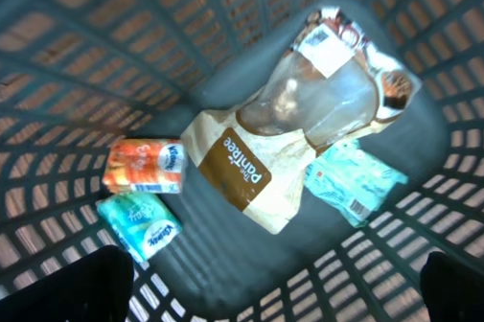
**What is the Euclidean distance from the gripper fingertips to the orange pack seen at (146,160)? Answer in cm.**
Roughly 26.1 cm

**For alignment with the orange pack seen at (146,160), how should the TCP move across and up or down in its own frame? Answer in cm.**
13.2 cm left / 7.3 cm down

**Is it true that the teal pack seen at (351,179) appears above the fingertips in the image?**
Yes

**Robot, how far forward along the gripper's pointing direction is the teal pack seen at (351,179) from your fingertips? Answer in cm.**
Roughly 21.3 cm

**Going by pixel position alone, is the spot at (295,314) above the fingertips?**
No

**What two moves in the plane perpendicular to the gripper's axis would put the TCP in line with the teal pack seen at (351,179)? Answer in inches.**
3.2 in right / 3.7 in down

